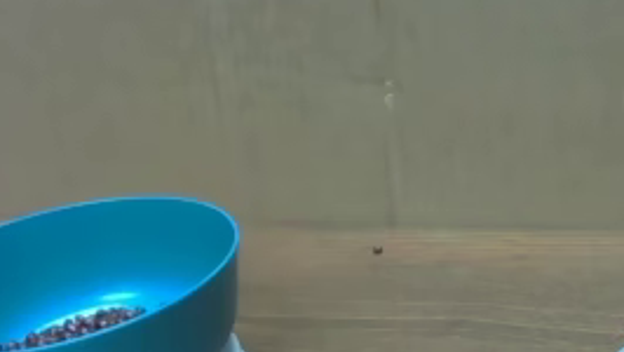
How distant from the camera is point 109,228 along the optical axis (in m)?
0.481

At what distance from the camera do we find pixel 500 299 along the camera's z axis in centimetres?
51.5

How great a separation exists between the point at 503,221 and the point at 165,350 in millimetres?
353

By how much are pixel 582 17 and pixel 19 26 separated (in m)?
0.477

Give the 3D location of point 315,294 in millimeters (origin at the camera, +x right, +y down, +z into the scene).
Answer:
(4, 86, 558)

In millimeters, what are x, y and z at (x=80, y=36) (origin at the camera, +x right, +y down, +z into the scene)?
(-190, -116, 704)

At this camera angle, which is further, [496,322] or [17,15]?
[17,15]

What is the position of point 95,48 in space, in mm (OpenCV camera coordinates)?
(-179, -107, 704)

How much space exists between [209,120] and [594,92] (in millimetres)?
325

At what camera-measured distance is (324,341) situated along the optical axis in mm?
494

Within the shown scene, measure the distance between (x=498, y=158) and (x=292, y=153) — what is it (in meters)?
0.178

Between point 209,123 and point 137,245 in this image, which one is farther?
point 209,123

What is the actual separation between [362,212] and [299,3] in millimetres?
179

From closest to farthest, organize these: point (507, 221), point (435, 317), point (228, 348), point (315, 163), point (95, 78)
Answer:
point (228, 348) < point (435, 317) < point (507, 221) < point (315, 163) < point (95, 78)

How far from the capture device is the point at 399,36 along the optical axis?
604mm

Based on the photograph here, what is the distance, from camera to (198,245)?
460 mm

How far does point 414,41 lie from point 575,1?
5.01 inches

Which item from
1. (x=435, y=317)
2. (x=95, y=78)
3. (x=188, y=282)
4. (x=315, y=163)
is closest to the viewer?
(x=188, y=282)

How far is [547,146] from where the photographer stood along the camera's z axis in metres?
0.589

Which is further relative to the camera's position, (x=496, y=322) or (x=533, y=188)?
(x=533, y=188)

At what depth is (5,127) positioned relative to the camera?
76.5 cm

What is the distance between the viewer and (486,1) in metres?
0.571

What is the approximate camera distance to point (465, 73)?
0.595 meters
